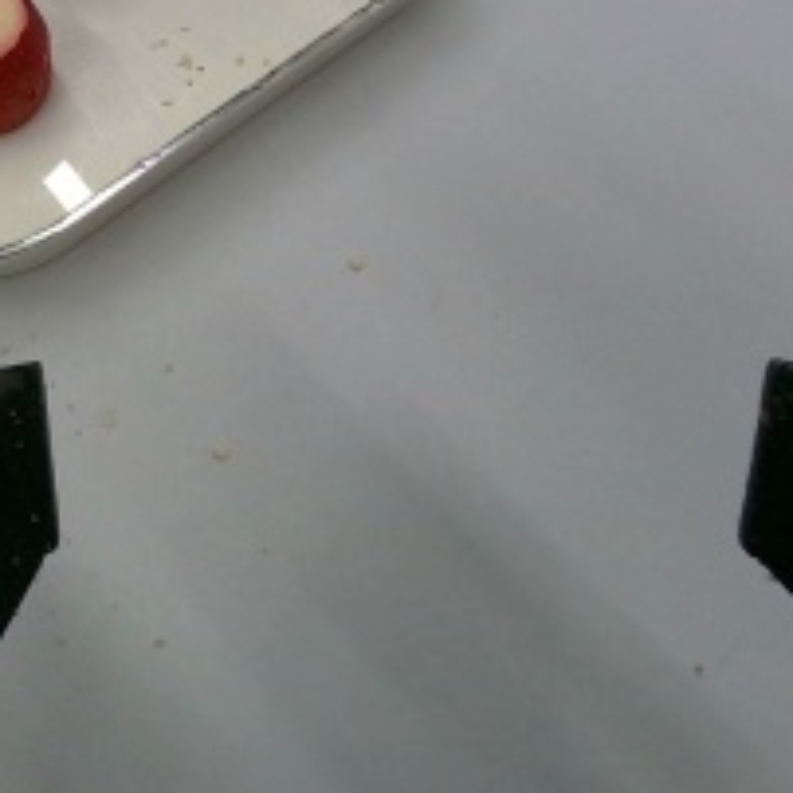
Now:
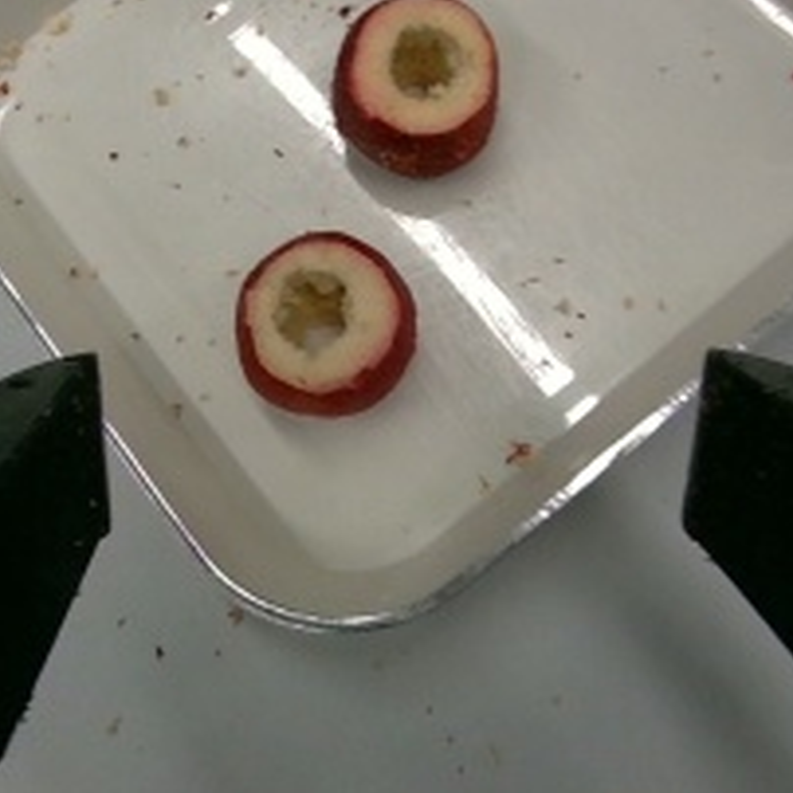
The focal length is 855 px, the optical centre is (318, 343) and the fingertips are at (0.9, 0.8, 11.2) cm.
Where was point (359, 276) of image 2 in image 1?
out of view
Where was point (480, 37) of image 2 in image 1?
out of view
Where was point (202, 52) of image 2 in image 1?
out of view
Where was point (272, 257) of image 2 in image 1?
out of view
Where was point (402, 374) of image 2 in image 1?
[41, 104]
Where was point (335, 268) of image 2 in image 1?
out of view
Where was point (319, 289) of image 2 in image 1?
out of view
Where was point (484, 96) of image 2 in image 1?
out of view
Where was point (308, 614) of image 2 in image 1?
out of view
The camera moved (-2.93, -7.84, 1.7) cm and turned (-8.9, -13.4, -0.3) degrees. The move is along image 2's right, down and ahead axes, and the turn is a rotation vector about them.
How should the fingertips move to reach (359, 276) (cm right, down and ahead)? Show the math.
In image 1: out of view, so can't triangulate
Estimated depth: about 13.6 cm
Right of the camera = (x - centre x) * depth / focal length = (359 - 318) * 13.6 / 855 = 0.7 cm
Down from the camera = (y - centre y) * depth / focal length = (276 - 343) * 13.6 / 855 = -1.1 cm
From the fingertips = (right, down, depth) - fingertips = (0.7, -1.1, 13.6) - (0.9, 0.8, 11.2) = (-0.2, -1.9, 2.4) cm
Between the fingers? no
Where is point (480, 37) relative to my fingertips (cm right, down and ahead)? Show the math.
In image 1: out of view, so can't triangulate
Estimated depth: about 14.2 cm
Right of the camera = (x - centre x) * depth / focal length = (480 - 318) * 14.2 / 855 = 2.7 cm
Down from the camera = (y - centre y) * depth / focal length = (37 - 343) * 14.2 / 855 = -5.1 cm
From the fingertips = (right, down, depth) - fingertips = (2.7, -5.1, 14.2) - (0.9, 0.8, 11.2) = (1.8, -5.9, 3.0) cm
Between the fingers? no
